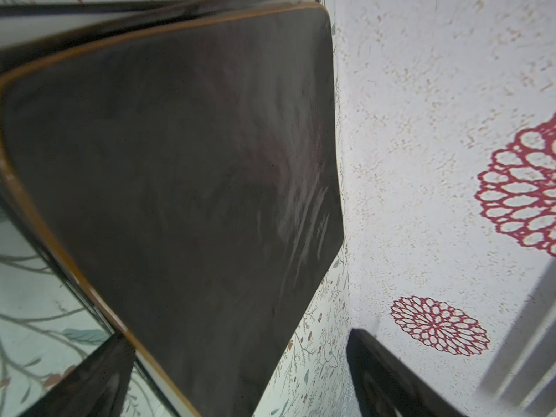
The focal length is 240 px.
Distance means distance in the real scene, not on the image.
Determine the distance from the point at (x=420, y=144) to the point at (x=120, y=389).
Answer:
Somewhere around 43.4cm.
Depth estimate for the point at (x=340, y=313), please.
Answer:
It's roughly 56.3cm from the lens.
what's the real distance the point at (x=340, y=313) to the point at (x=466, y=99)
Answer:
My estimate is 42.4cm.
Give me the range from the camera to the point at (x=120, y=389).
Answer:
The camera is 7.3cm from the point at (x=120, y=389).
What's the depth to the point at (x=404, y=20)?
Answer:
Around 31.6cm.
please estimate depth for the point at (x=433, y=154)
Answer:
Roughly 39.2cm.
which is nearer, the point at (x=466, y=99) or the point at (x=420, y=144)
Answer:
The point at (x=466, y=99) sits closer.
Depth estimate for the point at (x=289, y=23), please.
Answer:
14.9cm, roughly.
